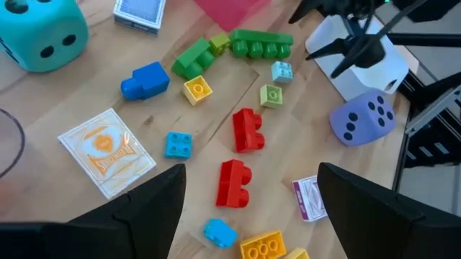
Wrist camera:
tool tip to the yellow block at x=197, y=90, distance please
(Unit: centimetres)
26.2 cm

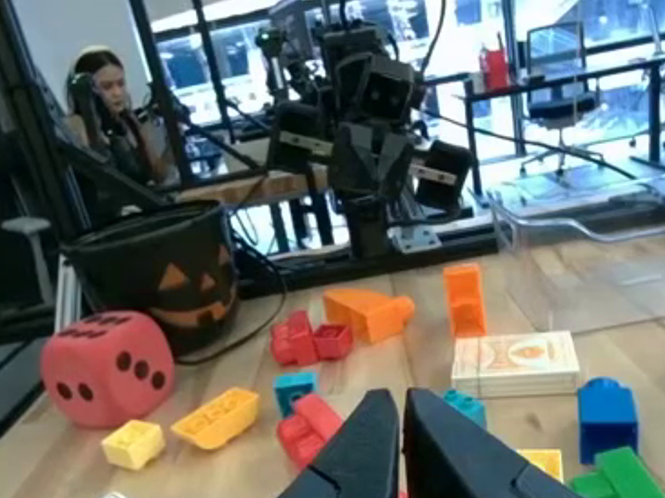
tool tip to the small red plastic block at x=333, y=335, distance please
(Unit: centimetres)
44.1 cm

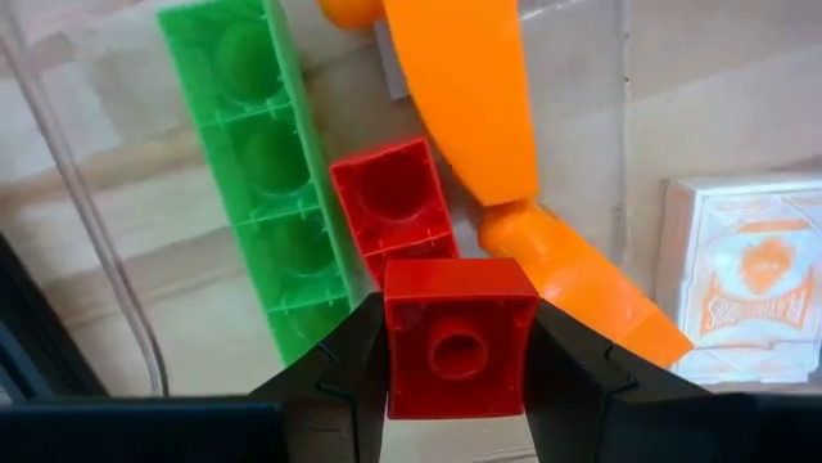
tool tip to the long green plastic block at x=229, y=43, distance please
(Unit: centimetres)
10.2 cm

